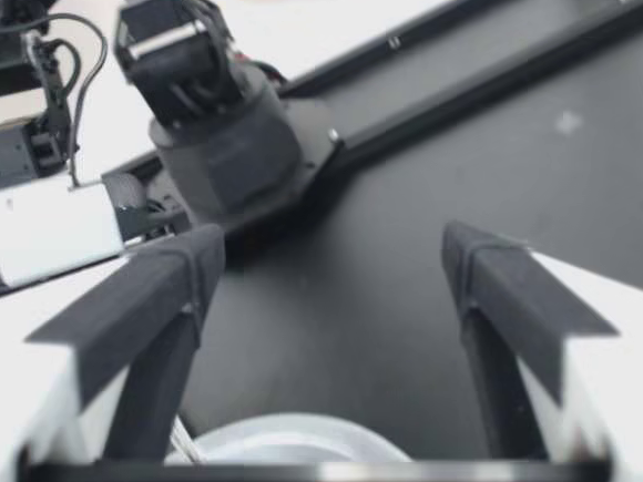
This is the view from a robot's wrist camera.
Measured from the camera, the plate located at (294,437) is 426 mm away.
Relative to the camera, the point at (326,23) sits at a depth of 852 mm.
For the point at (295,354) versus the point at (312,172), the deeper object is the point at (312,172).
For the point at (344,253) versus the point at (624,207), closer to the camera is the point at (624,207).
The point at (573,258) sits 449 mm from the camera.
